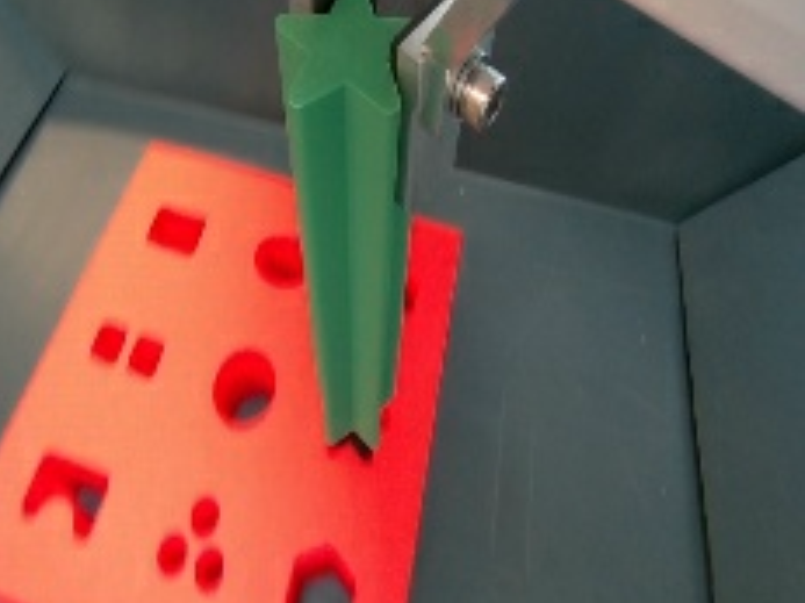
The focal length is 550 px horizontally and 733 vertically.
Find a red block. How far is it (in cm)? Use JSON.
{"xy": [172, 517], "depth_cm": 28.2}
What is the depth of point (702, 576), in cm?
31.6
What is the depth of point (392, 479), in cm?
29.2
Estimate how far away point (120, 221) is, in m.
0.367
